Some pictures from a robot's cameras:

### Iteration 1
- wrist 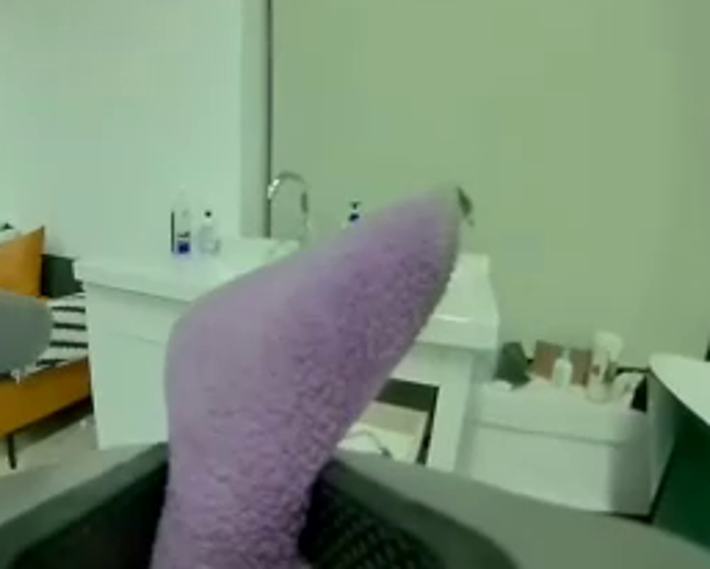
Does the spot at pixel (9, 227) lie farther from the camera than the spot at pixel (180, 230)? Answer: Yep
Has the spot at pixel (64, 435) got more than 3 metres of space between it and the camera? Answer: Nope
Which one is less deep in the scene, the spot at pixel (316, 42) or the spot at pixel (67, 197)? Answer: The spot at pixel (316, 42).

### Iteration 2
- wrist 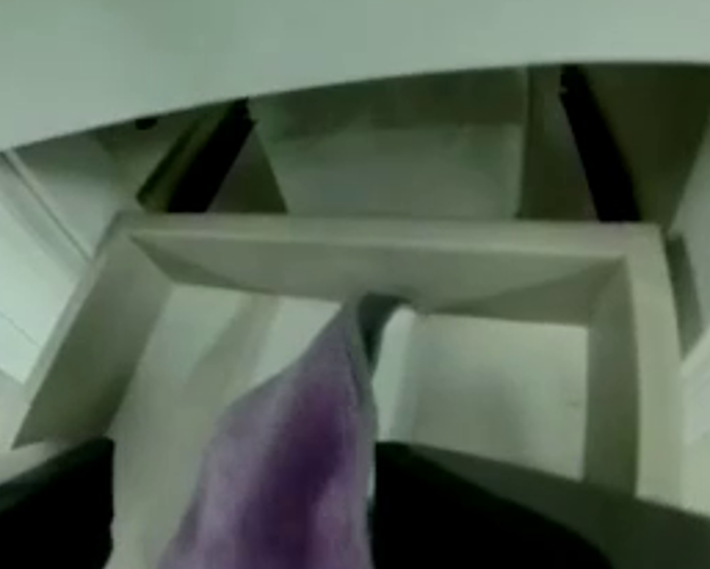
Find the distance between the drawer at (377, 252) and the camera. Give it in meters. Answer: 0.17 metres or so.
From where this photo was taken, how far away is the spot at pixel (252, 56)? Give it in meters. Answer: Close to 0.08 metres.

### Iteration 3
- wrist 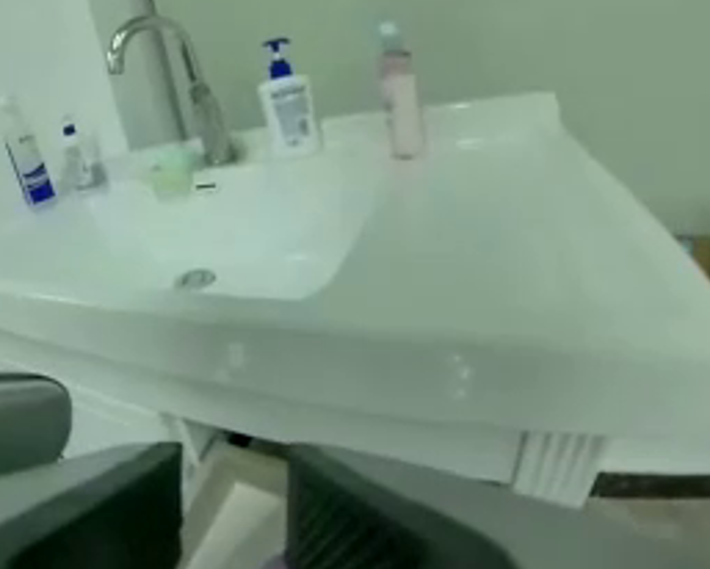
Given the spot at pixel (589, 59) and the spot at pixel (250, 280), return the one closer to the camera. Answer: I'd say the spot at pixel (250, 280).
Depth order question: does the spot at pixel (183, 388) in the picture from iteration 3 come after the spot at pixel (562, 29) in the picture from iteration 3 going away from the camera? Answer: Nope
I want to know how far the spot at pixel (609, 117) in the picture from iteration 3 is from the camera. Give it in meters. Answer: Depth: 0.69 metres.

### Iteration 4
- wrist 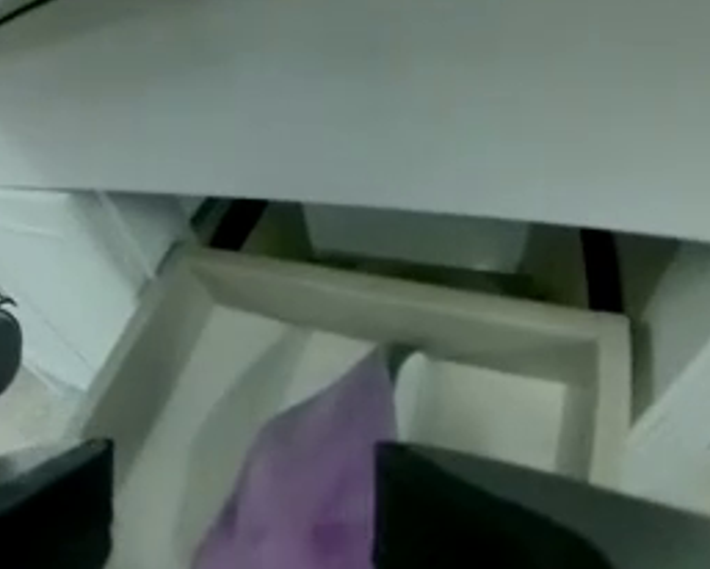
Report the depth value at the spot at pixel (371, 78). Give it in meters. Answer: Somewhere near 0.10 metres.
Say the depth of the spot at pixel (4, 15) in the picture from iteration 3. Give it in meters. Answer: I'd estimate 0.61 metres.
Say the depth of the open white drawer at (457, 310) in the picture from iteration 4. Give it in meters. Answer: Somewhere near 0.20 metres.
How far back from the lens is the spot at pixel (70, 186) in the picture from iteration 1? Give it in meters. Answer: Roughly 1.48 metres.
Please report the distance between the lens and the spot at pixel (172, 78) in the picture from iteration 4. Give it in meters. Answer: 0.11 metres or so.
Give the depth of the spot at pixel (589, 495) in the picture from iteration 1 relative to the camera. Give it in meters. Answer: The camera is 1.21 metres from the spot at pixel (589, 495) in the picture from iteration 1.
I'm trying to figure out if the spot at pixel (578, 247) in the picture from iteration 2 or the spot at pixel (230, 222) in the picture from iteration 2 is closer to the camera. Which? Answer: That's the spot at pixel (578, 247) in the picture from iteration 2.
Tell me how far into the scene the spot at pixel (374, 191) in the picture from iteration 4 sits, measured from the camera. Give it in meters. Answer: Looks like 0.13 metres.
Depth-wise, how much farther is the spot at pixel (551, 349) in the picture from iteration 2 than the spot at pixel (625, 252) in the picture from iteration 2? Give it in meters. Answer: 0.04 metres, approximately.
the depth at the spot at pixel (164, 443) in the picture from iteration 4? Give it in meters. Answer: That's 0.24 metres.
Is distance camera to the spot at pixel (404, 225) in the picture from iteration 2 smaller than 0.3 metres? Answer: Yep
